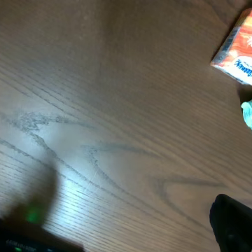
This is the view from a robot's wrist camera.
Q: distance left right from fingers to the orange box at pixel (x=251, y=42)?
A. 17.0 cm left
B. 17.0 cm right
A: B
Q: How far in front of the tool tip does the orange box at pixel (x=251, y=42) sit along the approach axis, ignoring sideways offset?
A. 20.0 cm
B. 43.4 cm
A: A
